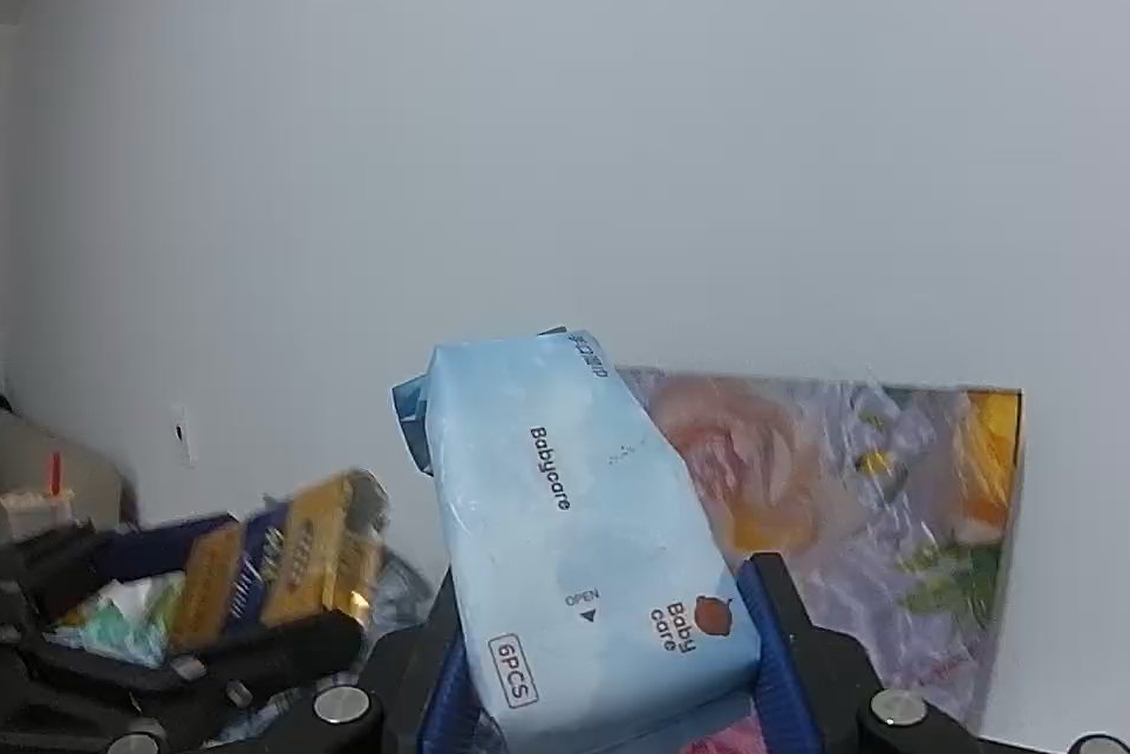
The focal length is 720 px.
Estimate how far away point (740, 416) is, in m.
0.48
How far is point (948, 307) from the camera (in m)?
0.43
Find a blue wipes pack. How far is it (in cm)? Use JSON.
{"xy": [608, 634], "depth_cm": 9.4}
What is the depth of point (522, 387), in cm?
11.6
